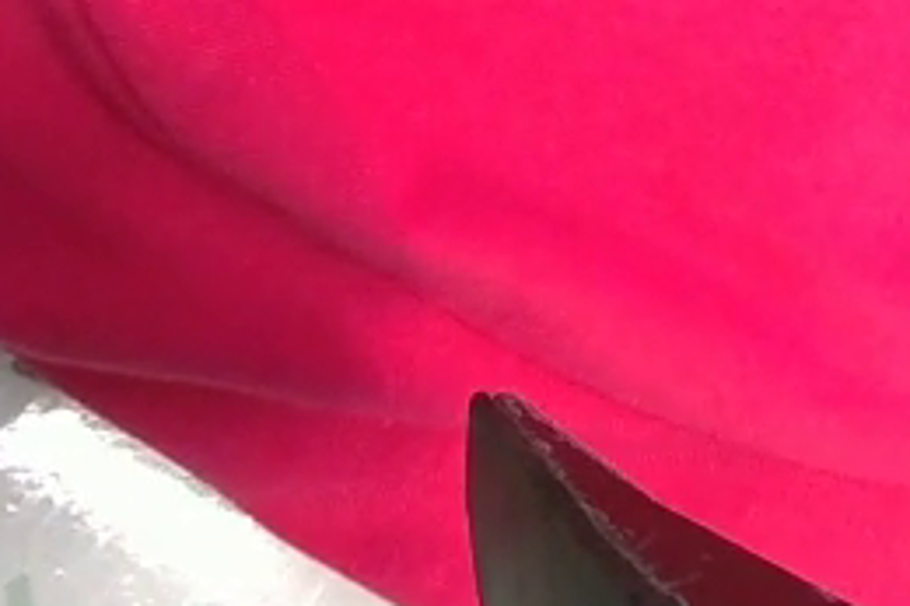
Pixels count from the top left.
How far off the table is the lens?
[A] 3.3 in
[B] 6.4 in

B

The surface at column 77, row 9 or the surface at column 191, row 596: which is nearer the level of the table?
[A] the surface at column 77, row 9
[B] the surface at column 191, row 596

B

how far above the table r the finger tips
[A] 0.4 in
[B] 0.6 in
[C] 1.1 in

C

